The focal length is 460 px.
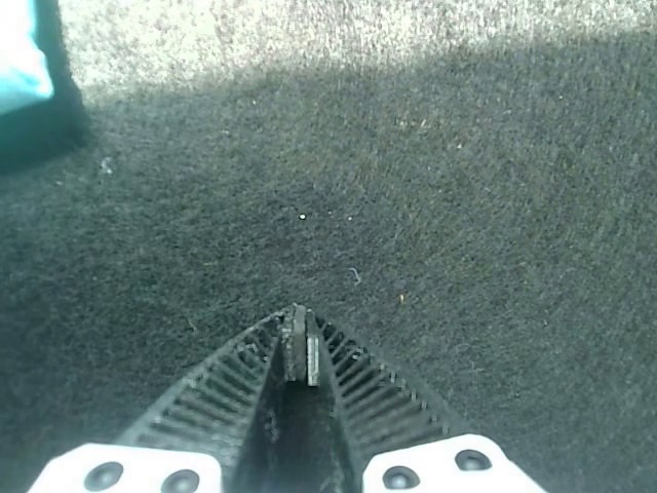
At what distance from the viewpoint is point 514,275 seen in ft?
0.436

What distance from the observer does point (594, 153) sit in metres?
0.132

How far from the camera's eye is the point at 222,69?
0.408 feet

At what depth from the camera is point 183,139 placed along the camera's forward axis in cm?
12.5

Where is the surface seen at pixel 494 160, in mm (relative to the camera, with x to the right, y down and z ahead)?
(47, -22, 131)

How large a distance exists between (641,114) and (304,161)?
0.318ft

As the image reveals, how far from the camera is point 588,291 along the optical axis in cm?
13.5

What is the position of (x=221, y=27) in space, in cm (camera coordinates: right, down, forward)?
(-2.7, -5.6, 12.4)

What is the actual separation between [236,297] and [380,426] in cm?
5.8

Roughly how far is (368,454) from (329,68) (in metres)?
0.095

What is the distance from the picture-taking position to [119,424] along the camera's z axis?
129mm

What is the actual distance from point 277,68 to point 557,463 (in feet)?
0.453

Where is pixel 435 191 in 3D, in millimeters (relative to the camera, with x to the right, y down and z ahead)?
(31, -14, 130)

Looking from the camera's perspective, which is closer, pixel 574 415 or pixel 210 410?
pixel 210 410

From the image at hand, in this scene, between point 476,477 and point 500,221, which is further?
point 500,221

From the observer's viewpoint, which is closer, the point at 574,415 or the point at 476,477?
the point at 476,477

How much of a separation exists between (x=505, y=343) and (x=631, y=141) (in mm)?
68

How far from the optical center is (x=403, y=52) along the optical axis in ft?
0.419

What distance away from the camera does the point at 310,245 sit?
12.9 cm

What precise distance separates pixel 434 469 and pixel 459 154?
8.5cm

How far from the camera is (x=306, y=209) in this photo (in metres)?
0.128
